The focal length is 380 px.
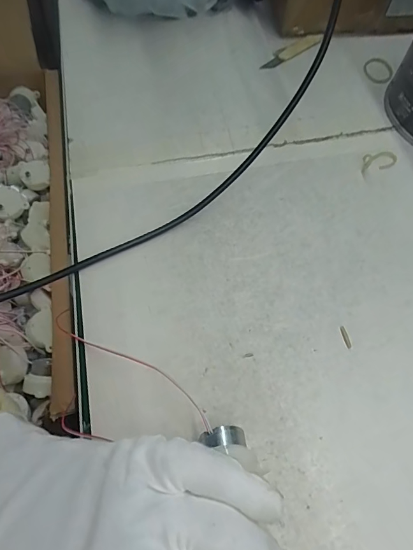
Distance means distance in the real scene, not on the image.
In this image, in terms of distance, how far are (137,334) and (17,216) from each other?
0.229 meters

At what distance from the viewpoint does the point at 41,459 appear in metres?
0.177

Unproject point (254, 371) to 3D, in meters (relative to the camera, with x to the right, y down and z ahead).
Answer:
(0.029, 0.058, 0.226)

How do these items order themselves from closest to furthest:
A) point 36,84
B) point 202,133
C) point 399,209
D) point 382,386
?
1. point 382,386
2. point 399,209
3. point 202,133
4. point 36,84

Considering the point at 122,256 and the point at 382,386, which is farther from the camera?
the point at 122,256

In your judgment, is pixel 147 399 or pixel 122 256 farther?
pixel 122 256

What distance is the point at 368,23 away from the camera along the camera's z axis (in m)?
0.359

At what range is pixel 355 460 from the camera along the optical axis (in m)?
0.204

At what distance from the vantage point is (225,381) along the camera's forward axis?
0.727 feet

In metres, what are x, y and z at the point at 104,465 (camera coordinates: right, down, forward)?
(-0.045, 0.085, 0.169)

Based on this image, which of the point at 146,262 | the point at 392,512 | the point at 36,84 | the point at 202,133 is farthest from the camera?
the point at 36,84

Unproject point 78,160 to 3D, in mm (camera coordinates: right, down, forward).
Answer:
(-102, -91, 299)

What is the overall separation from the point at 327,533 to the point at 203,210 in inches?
8.01

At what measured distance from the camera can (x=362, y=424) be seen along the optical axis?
0.213 metres

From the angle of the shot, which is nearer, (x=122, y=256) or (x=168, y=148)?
(x=122, y=256)

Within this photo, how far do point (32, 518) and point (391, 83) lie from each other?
40.3 cm

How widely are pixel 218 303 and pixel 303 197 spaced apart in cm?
10.7

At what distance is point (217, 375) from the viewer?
0.224m

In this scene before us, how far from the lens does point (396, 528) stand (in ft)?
0.626

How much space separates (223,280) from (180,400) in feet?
0.268

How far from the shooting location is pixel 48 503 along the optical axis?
0.158 meters

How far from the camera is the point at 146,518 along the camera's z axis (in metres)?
0.152

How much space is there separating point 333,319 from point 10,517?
197 millimetres
